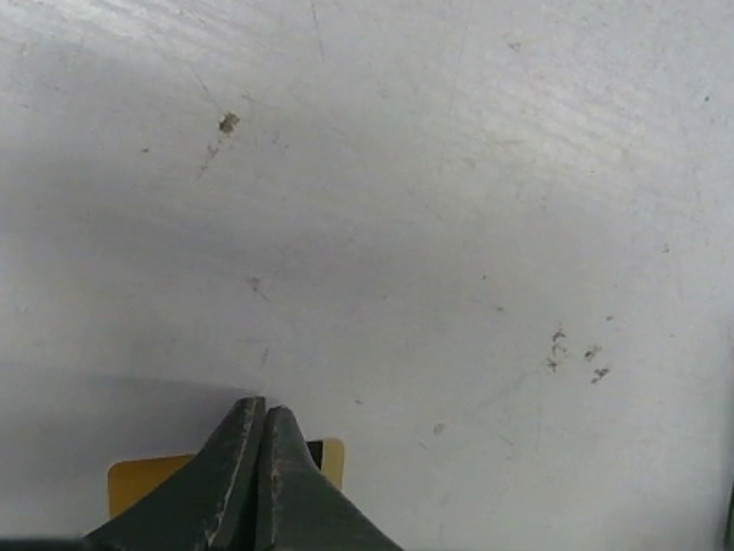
Checking the surface at (230, 438) against the surface at (651, 92), the farther from the camera turns out to be the surface at (651, 92).
The camera's distance to the desk at (258, 120) comes out to one hundred thirty-two millimetres.
Going straight from the desk at (258, 120) to the surface at (505, 355) covers eighty-one millimetres.
In camera coordinates, the surface at (505, 355) has a depth of one hundred seventy millimetres.
The surface at (329, 170) appears at a camera distance of one hundred forty millimetres.
In this image, the depth of the surface at (256, 377) is roughly one hundred forty-five millimetres.
Looking through the camera, the surface at (76, 511) is about one hundred thirty-six millimetres away.
In this image, the depth of the surface at (380, 431) is roughly one hundred sixty-one millimetres.
